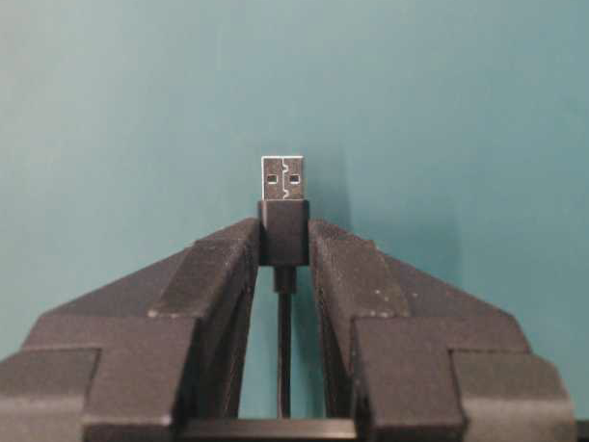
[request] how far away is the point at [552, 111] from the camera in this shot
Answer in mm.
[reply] 196 millimetres
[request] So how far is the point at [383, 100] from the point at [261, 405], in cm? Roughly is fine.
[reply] 10 centimetres
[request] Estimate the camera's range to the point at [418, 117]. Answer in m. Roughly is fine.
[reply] 0.20 metres
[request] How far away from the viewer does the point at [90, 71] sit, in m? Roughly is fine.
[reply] 0.20 metres
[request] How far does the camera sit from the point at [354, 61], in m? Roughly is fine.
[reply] 0.20 metres
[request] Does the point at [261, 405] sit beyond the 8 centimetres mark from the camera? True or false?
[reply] true
